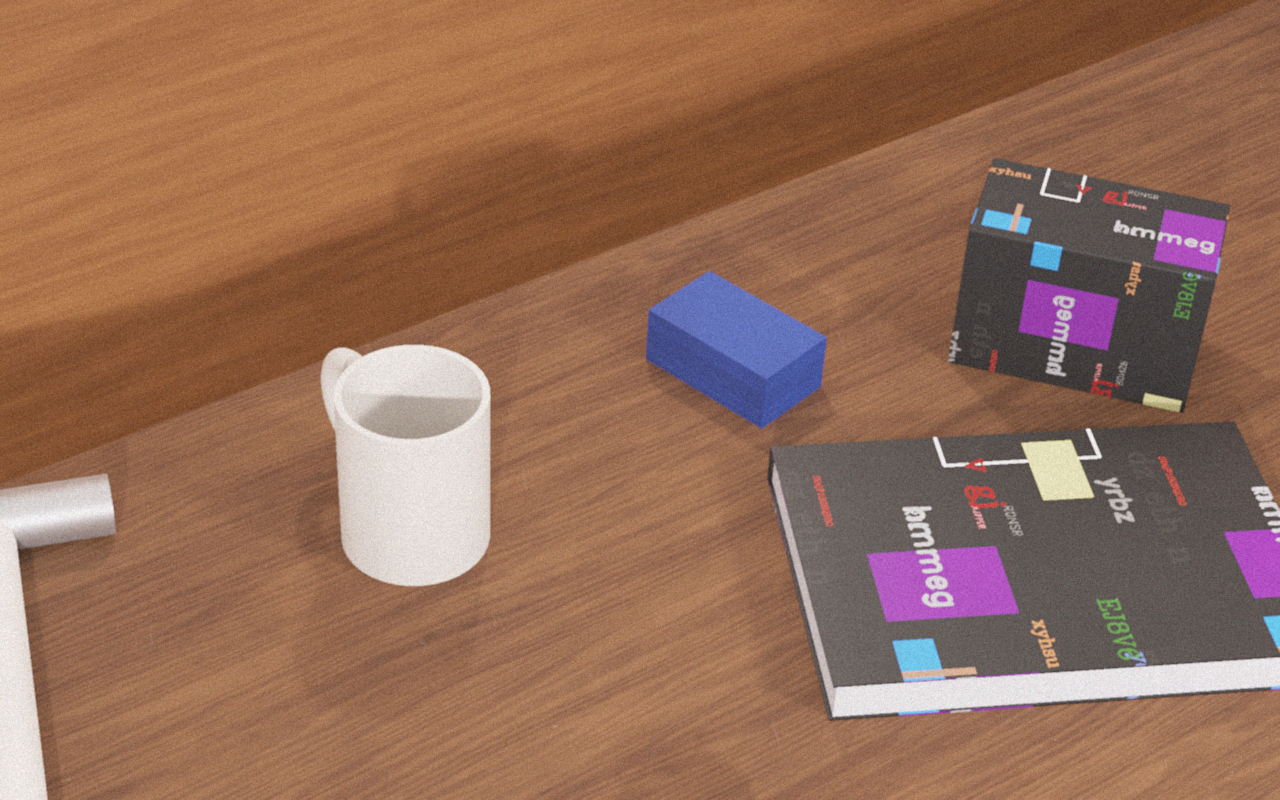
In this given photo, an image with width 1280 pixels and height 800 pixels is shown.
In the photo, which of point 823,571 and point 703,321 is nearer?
point 823,571

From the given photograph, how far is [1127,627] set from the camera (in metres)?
0.996

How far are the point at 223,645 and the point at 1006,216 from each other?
1.373ft

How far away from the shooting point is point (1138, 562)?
102.7 cm

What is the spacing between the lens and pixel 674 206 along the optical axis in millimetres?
1626

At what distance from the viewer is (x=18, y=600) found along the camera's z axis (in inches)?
38.75

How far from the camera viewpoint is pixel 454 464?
3.252ft

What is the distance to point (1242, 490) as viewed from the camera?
3.500ft

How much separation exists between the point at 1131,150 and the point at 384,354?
1.643 feet

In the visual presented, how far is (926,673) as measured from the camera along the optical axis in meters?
0.971

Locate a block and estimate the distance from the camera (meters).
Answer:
[735, 348], 1.116 meters

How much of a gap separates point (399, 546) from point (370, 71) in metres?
0.467

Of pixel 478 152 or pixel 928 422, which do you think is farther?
pixel 478 152

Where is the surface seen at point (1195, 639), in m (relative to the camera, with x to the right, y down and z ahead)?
(0.234, 0.101, 0.992)

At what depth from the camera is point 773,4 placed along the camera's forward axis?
1.573m

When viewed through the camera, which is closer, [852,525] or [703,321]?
[852,525]

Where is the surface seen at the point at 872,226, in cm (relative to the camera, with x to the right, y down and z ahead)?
(12.3, -9.2, 125.1)

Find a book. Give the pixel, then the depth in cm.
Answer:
[1032, 567], 102.2 cm

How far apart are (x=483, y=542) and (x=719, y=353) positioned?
0.510 ft
